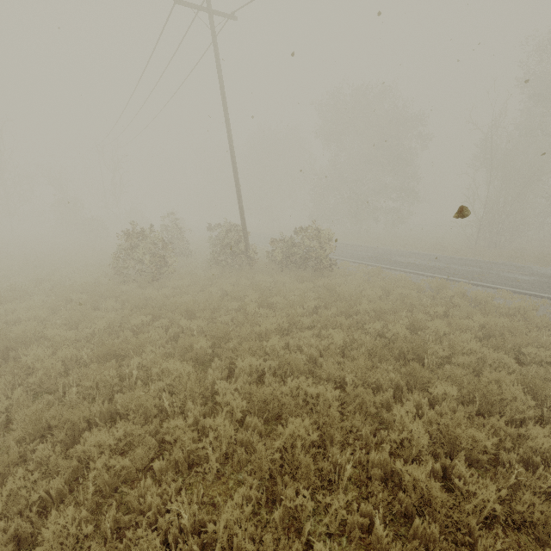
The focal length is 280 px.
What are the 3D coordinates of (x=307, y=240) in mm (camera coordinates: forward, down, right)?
(14188, -1796, 1663)

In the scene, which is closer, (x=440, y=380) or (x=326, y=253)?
(x=440, y=380)

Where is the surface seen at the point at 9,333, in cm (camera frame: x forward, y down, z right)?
(712, 150, -689)

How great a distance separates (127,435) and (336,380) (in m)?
4.01

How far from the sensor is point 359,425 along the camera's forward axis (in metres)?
4.70

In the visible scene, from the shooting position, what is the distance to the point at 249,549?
2844mm

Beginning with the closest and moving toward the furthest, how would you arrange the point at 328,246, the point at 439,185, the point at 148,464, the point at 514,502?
the point at 514,502 → the point at 148,464 → the point at 328,246 → the point at 439,185

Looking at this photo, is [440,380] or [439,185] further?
[439,185]

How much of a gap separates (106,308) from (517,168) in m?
28.7

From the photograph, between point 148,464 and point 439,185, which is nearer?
point 148,464

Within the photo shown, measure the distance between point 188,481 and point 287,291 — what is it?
8527 millimetres

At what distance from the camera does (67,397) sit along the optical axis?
5312 millimetres

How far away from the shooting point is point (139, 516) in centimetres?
323

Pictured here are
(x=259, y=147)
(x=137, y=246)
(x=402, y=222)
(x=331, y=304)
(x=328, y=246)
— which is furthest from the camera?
(x=259, y=147)

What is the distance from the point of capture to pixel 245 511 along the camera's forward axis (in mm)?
3121

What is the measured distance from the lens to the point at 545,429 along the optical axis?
4.16m

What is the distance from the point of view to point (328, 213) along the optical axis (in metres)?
32.8

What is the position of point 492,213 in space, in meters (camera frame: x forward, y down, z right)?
(21.52, -4.87, 16.98)

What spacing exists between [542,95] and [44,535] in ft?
111

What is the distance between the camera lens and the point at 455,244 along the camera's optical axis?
26.4 meters
